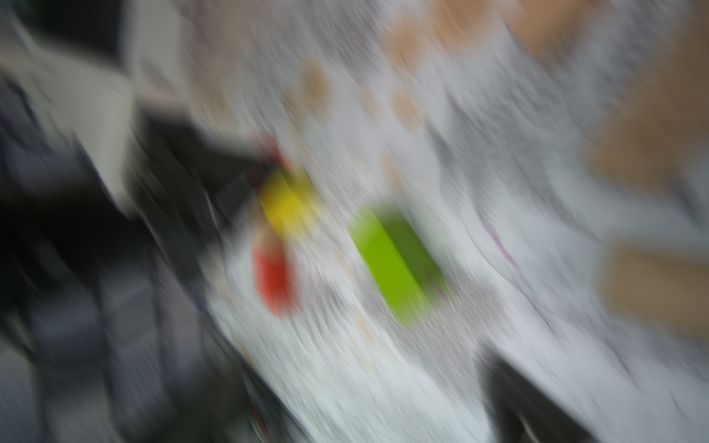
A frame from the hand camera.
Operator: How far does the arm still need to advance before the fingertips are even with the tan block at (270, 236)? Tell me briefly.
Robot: Roughly 19.3cm ahead of the tips.
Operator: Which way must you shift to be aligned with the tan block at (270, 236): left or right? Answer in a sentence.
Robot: I'd say left.
